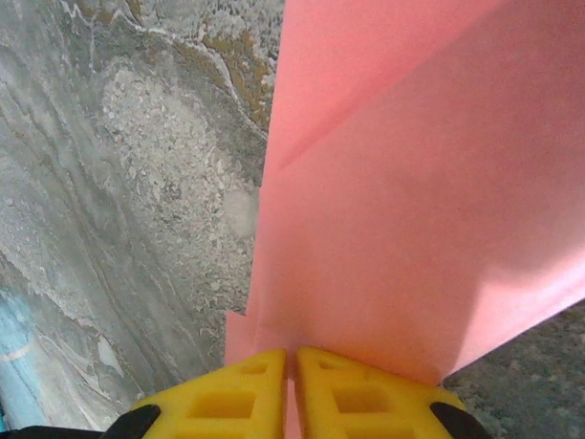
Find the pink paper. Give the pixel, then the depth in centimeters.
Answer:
(406, 185), 6.3 centimeters

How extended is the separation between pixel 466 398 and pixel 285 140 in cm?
6.1

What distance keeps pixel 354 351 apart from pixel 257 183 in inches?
1.70

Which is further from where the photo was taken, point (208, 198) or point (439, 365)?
point (208, 198)

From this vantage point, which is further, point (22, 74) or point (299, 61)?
point (22, 74)

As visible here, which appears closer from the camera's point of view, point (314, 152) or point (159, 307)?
point (314, 152)

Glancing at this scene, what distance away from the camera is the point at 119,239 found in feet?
0.45

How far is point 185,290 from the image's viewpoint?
0.12 metres

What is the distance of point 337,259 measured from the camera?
0.08 metres

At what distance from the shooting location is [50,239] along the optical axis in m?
0.18

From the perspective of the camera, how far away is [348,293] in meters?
0.08

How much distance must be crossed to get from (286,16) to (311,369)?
6.9 cm

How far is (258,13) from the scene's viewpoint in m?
0.07

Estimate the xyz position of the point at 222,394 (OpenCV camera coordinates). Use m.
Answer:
(-0.013, 0.033, 0.070)

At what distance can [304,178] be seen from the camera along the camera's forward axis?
0.248 ft

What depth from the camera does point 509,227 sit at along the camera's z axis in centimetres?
5.6

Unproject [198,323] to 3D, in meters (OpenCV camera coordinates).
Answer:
(-0.030, 0.033, 0.118)

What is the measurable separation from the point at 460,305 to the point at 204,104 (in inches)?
2.81
